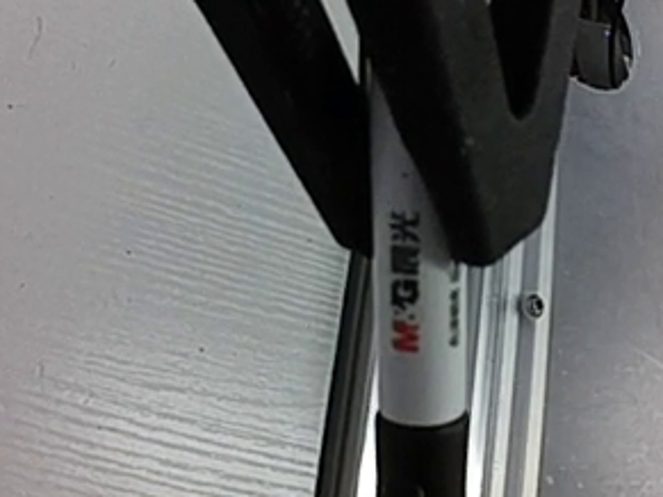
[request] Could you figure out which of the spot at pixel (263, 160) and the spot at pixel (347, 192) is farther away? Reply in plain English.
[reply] Of the spot at pixel (263, 160) and the spot at pixel (347, 192), the one farther from the camera is the spot at pixel (263, 160).
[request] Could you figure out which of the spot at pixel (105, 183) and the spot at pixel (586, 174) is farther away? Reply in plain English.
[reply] Of the spot at pixel (105, 183) and the spot at pixel (586, 174), the one farther from the camera is the spot at pixel (586, 174).
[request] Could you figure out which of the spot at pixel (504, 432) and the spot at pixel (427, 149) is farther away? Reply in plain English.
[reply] Of the spot at pixel (504, 432) and the spot at pixel (427, 149), the one farther from the camera is the spot at pixel (504, 432).
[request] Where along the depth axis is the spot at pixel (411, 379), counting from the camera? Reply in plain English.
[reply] The range from the camera to the spot at pixel (411, 379) is 82 mm.
